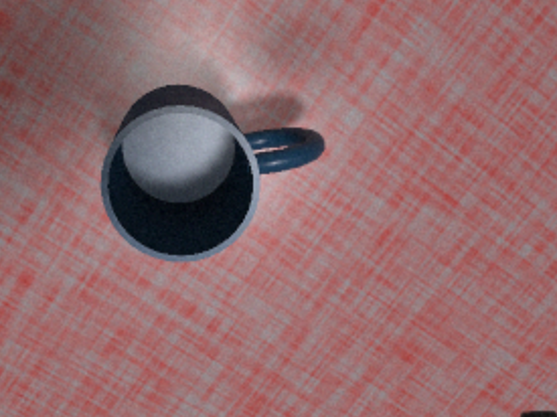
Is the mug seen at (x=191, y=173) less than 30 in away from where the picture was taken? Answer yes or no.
Yes.
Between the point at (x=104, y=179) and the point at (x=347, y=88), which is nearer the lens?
The point at (x=104, y=179).
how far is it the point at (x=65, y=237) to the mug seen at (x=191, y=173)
Approximately 3.2 in.
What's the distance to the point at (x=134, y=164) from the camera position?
Approximately 15.3 in.
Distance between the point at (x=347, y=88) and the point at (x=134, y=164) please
Approximately 4.9 in.
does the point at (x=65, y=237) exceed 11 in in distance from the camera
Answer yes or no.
Yes.
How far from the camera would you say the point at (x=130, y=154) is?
Approximately 15.2 in.
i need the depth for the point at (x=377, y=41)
Approximately 15.6 in.
